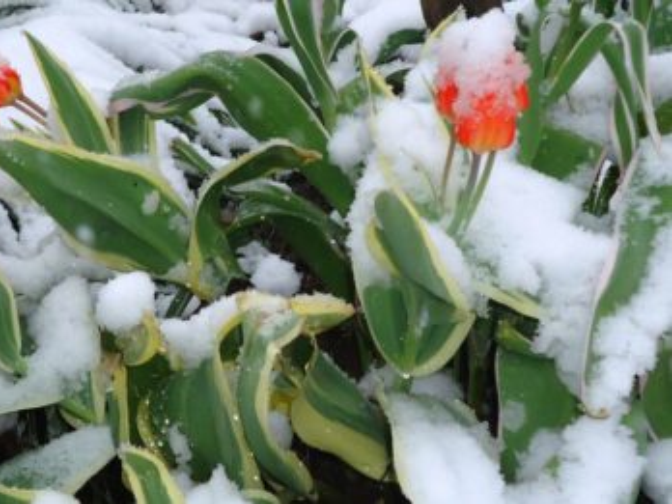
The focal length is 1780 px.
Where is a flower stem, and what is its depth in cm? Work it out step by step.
Position in the image: (479, 192)
Edges: (462, 232), (495, 151)
Size in pixels = sqrt((495 - 462)**2 + (232 - 151)**2) = 87 px
Real size ~ 4.7 cm
Distance from the camera = focal length * real size / size in pixels = 1780 * 4.7 / 87 = 96.2 cm
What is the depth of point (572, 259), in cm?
97.2
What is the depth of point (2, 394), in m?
1.023
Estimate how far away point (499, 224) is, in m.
0.991
